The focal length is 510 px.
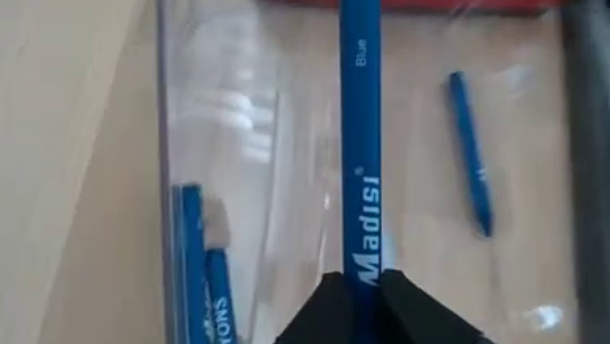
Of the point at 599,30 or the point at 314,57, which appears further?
the point at 599,30

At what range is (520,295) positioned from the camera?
0.247 metres

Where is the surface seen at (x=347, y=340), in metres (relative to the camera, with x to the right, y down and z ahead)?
(0.006, 0.025, 0.075)

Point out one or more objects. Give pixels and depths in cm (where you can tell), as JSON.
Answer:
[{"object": "clear bin", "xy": [286, 120]}, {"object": "slim blue crayon", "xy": [360, 169], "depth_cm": 9.5}]

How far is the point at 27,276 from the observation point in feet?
0.636

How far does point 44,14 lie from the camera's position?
23.6 centimetres

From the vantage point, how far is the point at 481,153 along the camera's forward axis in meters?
0.272

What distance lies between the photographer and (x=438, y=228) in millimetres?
249

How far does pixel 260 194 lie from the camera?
23.1 cm

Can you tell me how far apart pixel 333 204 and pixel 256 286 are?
53 mm

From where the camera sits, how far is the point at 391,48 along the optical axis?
28.2cm

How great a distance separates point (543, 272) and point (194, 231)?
0.174 metres

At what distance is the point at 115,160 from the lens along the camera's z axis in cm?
22.0

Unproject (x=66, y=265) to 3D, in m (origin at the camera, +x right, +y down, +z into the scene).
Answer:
(-0.093, 0.037, 0.199)

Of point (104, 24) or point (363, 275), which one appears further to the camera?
point (104, 24)

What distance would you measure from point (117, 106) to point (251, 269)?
92mm

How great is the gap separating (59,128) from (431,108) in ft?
0.588

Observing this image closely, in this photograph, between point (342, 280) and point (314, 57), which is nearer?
point (342, 280)
